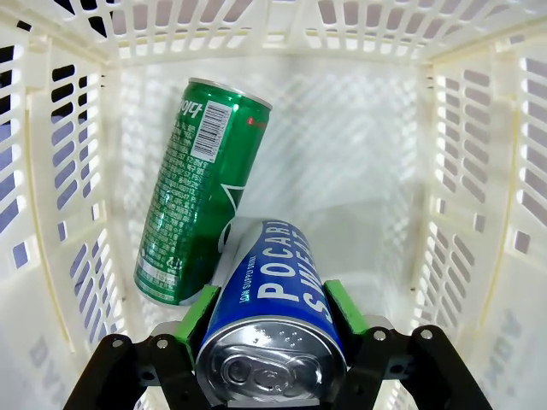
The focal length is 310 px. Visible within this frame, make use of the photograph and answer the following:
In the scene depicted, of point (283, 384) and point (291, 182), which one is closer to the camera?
point (283, 384)

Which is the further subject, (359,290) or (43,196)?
(359,290)

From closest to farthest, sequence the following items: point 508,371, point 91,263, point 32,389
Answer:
point 32,389, point 508,371, point 91,263

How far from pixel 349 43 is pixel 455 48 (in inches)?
2.66

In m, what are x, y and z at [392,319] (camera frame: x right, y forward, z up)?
(0.105, 0.245, -0.095)

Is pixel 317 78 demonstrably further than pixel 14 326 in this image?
Yes

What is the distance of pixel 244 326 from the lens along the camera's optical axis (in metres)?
0.095

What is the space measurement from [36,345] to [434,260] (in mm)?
249

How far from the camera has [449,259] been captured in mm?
185

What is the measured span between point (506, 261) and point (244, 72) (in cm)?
19.6

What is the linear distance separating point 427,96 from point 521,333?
17.2 centimetres

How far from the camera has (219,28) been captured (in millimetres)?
144

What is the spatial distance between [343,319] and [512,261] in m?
0.099

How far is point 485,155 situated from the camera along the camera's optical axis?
0.479 feet

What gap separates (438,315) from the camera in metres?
0.191

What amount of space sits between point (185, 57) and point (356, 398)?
0.679ft

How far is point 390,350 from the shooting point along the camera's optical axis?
3.57 inches

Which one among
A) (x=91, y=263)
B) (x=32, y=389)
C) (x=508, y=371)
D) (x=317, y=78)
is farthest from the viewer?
(x=317, y=78)

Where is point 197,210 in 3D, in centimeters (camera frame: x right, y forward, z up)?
(-3.9, 16.0, 0.0)

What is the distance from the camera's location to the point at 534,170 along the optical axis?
4.27 inches

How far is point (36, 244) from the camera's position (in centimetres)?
11.4

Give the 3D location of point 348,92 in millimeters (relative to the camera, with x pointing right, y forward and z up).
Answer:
(52, 198, 81)

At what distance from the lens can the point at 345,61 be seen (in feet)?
0.633
